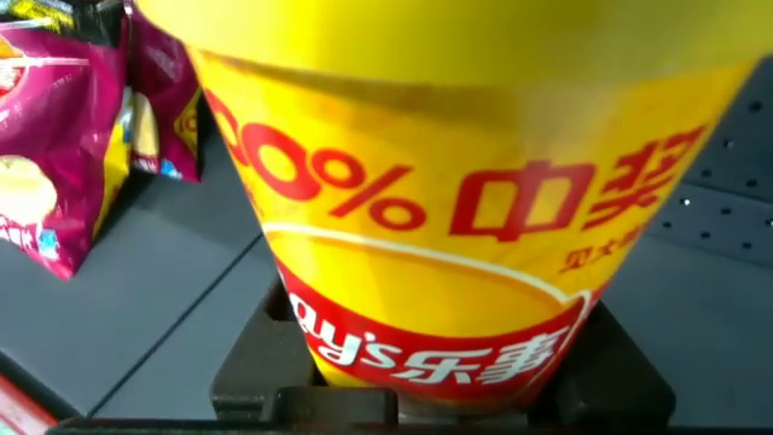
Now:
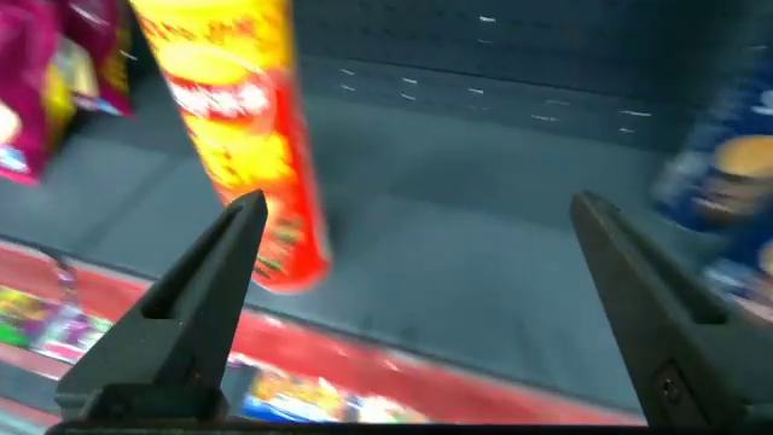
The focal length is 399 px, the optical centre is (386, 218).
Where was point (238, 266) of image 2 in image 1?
on the gripper
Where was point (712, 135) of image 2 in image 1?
out of view
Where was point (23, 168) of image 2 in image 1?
[56, 254]
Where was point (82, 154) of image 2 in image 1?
[133, 234]
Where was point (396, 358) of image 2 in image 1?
out of view
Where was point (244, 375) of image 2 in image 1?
out of view
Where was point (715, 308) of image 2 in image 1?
on the gripper
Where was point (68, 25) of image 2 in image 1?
[134, 75]
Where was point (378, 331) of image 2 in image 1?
out of view
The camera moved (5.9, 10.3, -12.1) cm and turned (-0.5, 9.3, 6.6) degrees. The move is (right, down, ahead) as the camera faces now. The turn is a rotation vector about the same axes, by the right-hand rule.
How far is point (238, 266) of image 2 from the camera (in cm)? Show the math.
Match in image 1: it moves with the camera, so can't triangulate
Depth ≈ 10.0 cm
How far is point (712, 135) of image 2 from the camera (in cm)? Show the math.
Match in image 1: out of view, so can't triangulate
Depth ≈ 29.9 cm
